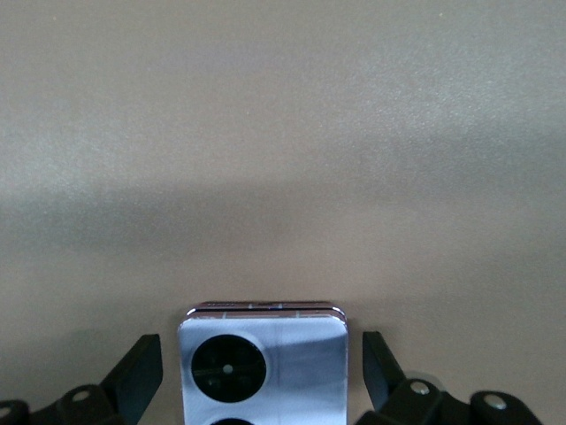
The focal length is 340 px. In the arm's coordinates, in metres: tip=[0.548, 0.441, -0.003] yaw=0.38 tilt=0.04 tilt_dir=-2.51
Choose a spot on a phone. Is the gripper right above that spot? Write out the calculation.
Phone: pixel (263, 363)
Going straight down, the gripper lands at: (262, 338)
Error right in the picture ≈ 0.003 m
Error up in the picture ≈ 0.001 m
Picture right, in the arm's axes = (cos(yaw), sin(yaw)) = (cos(0.38), sin(0.38)) = (0.929, 0.371)
Picture up, in the arm's axes = (-sin(yaw), cos(yaw)) = (-0.371, 0.929)
Move = error right × picture right + error up × picture up = 0.003 × (0.929, 0.371) + 0.001 × (-0.371, 0.929) = (0.002, 0.002) m
Goal = tip + move = (0.548, 0.441) + (0.002, 0.002) = (0.550, 0.443) m
Length of the move = √(0.002² + 0.002²) = 0.003 m
Lined up (within 0.02 m)? 0.003 < 0.02, so yes
